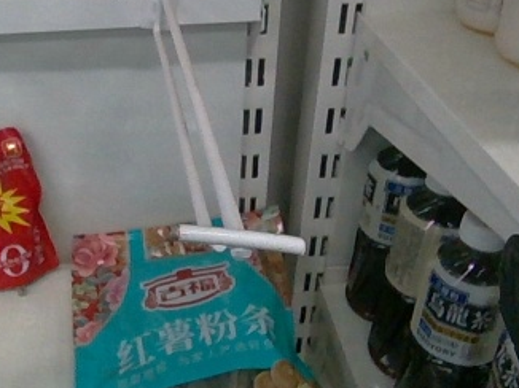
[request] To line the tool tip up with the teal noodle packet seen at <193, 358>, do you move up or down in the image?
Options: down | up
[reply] down
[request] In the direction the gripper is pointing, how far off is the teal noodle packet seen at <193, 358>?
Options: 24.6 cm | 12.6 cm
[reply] 24.6 cm
